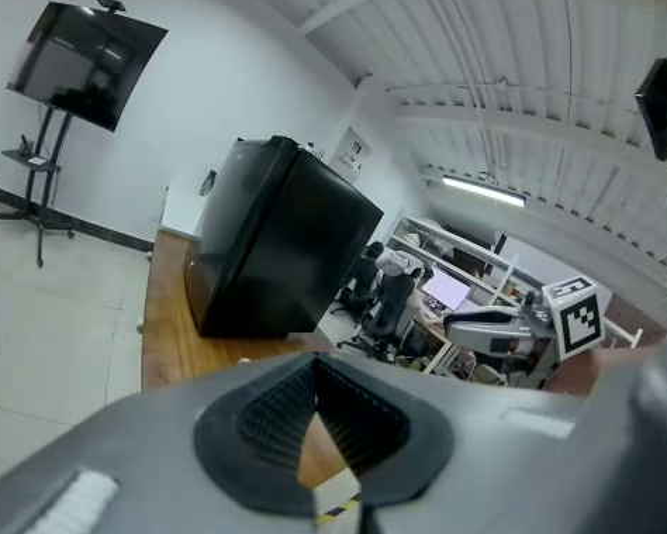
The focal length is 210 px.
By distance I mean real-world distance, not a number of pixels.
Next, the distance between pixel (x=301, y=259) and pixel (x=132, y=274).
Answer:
1.72 metres
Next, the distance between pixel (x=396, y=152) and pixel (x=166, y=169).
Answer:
3.06 metres
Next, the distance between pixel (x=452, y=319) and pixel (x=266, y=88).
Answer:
2.30 metres
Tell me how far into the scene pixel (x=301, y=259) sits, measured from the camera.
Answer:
0.51 metres
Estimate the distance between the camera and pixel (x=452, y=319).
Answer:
0.28 metres
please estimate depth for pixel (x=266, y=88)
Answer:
1.55 metres
